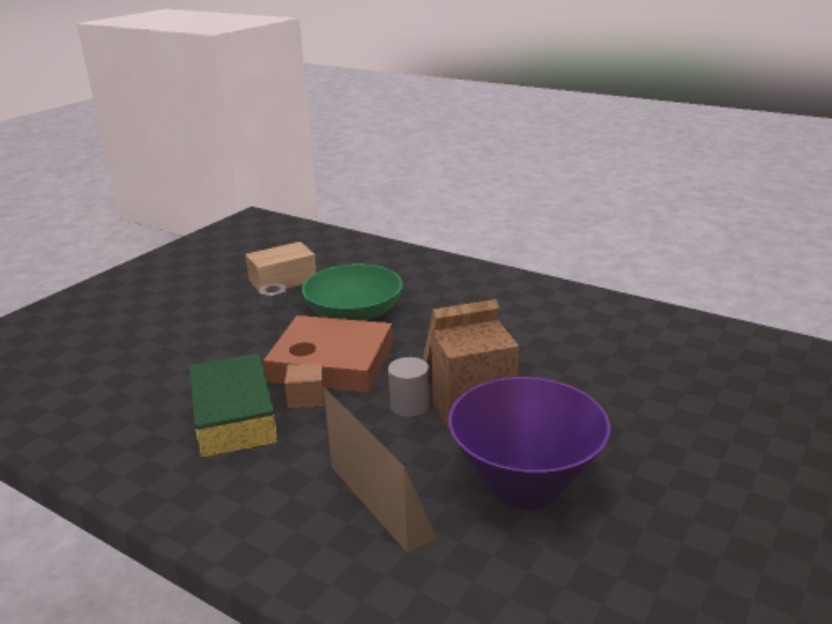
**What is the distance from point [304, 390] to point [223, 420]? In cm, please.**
9.6 cm.

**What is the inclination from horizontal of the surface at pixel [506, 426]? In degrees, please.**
61°.

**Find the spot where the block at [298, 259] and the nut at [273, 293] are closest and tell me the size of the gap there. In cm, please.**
1.0 cm.

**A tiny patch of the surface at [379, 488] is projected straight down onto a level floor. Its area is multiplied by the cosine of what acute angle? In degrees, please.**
90°.

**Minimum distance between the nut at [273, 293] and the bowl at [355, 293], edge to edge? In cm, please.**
3.4 cm.

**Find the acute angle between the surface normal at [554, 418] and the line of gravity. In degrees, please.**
62°.

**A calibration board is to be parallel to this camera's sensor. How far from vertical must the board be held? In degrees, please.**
28°.

